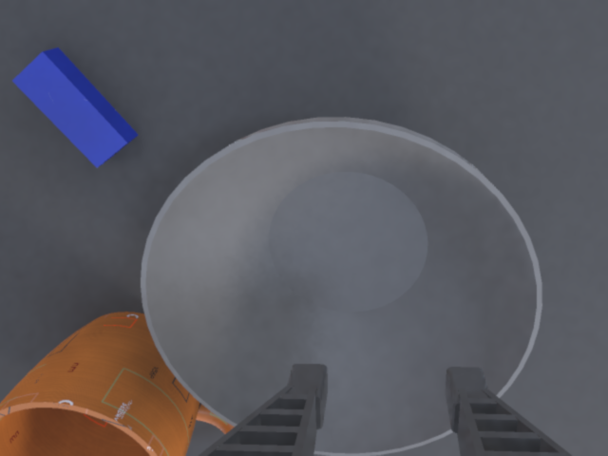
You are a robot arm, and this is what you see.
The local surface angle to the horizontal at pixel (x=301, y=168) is 42 deg.
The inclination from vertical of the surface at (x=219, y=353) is 26 deg.
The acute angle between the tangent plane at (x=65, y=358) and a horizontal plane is 87 deg.
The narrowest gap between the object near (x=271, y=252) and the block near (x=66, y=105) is 0.05m.
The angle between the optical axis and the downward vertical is 28 deg.
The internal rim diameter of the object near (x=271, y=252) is 0.15m.
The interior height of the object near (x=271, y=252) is 0.06m.
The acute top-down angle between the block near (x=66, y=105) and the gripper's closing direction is 54 deg.
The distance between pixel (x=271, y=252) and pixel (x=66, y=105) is 0.11m.
